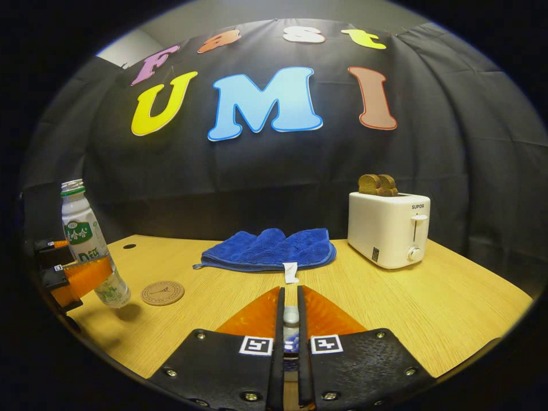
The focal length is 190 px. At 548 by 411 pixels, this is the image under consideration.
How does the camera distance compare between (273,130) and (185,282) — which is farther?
(273,130)

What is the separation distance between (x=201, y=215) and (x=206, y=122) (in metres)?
0.376

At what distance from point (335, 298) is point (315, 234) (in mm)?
258

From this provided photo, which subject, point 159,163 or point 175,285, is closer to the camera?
point 175,285

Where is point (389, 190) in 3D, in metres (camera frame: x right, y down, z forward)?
(0.274, -0.041, 0.375)

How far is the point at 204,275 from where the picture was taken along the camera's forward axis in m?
0.345

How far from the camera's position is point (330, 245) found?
419mm

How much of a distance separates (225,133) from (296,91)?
0.305 meters

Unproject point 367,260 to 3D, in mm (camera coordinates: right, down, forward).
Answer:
(222, 149, 376)

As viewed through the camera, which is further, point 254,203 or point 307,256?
point 254,203

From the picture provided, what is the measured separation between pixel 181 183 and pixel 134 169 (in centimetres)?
27.6

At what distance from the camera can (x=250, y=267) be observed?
0.357 metres

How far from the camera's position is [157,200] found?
0.609 metres

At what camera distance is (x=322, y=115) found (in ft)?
1.747

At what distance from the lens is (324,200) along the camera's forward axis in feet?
1.870

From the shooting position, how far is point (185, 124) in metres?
0.564

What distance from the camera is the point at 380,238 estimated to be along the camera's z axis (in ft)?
1.059
